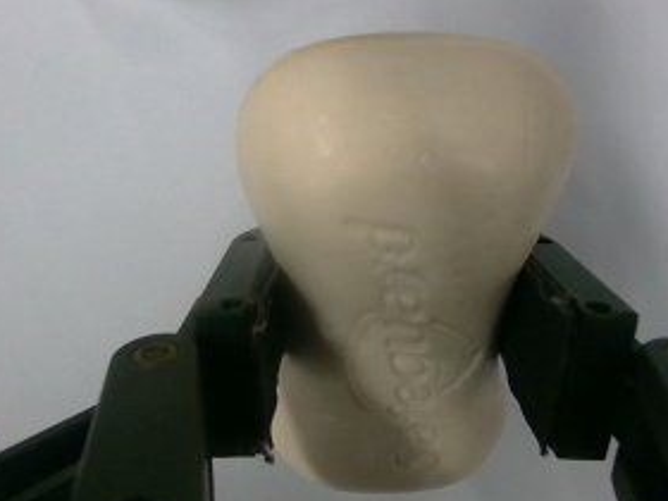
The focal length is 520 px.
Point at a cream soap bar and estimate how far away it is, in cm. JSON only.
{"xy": [406, 146], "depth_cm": 6.1}
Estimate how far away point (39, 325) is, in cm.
16.6
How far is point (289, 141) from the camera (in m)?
0.066
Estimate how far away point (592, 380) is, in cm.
6.9
